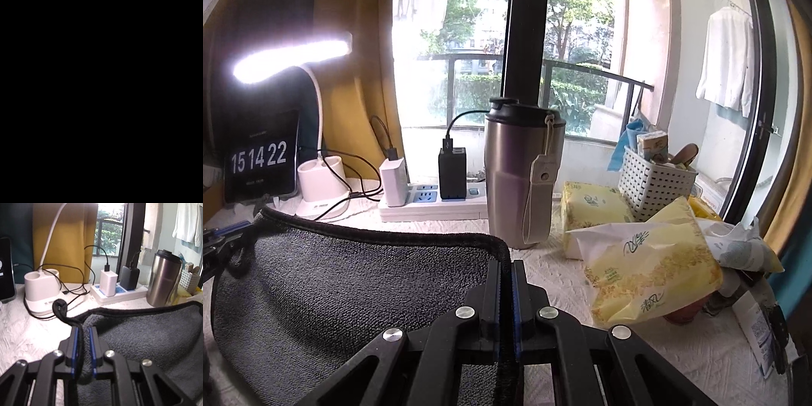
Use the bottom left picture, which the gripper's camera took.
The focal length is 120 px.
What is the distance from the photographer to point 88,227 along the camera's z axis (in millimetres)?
261

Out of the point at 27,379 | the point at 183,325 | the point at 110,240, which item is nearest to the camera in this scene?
the point at 27,379

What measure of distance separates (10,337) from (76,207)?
30.9 centimetres

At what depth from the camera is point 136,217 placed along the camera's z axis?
0.373m

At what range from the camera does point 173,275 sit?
0.282 meters

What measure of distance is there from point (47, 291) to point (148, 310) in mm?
230

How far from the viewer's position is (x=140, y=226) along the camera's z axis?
1.314 ft

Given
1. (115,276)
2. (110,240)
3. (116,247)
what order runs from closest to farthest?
(115,276), (110,240), (116,247)

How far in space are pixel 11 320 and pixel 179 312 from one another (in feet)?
1.135

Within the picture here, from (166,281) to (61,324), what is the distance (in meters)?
0.291

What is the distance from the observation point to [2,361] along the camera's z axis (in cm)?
12.8

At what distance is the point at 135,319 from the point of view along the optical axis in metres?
0.154

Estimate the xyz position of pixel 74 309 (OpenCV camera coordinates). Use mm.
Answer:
(-65, 11, 282)

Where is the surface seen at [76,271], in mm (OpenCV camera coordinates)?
(-67, -91, 322)

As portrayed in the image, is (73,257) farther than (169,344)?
Yes

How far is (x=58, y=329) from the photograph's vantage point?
218 mm

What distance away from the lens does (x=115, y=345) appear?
125mm

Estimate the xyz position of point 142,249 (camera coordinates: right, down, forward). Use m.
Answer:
(0.792, -1.000, 1.973)

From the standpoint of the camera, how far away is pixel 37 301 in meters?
0.264

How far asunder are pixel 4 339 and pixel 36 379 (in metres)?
0.183

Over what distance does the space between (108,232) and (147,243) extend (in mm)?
800

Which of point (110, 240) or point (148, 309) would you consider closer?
point (148, 309)

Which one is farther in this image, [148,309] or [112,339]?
[148,309]
